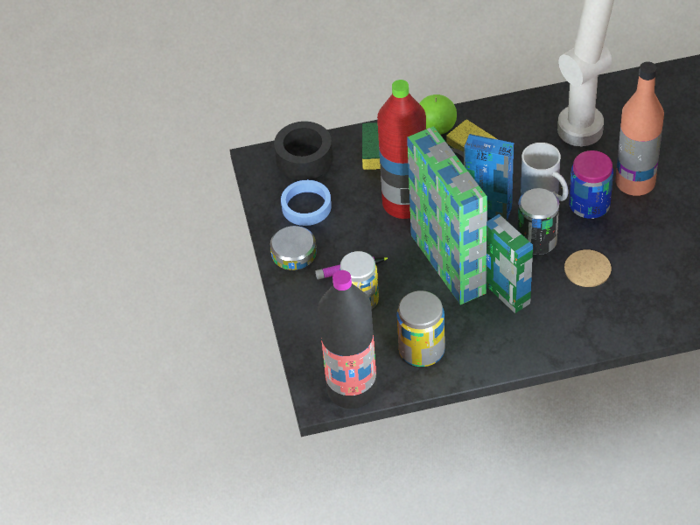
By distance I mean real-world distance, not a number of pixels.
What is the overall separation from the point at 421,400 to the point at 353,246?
374 mm

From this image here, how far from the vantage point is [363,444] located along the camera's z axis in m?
3.72

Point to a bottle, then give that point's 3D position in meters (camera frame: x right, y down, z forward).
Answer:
(347,343), at (-0.004, 0.134, 2.854)

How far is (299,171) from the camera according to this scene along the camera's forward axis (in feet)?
10.92

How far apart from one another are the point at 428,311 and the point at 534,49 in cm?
166.1

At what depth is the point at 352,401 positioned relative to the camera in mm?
2984

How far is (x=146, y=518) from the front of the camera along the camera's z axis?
3.64 m

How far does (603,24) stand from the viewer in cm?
311.7

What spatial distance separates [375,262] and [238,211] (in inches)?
40.73

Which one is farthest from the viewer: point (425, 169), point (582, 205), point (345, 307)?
point (582, 205)

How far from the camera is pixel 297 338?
3105mm

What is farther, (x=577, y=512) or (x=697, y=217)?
(x=577, y=512)

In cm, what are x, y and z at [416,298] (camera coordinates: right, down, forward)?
(11.6, 6.3, 298.9)

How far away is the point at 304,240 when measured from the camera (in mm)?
3204

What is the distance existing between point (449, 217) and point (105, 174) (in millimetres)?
1498

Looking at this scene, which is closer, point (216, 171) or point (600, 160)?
point (600, 160)

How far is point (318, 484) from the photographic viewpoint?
144.37 inches

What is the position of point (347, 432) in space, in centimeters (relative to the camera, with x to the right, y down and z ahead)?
(-0.5, 37.0, 374.6)
